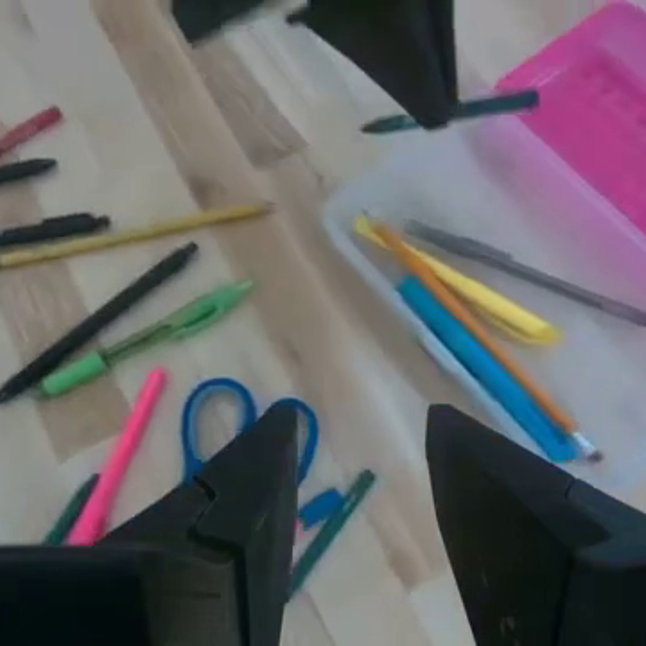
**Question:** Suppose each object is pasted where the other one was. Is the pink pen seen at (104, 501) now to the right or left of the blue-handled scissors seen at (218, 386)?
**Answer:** right

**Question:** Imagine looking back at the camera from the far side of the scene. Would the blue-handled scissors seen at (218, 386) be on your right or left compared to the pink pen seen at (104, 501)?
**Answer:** left

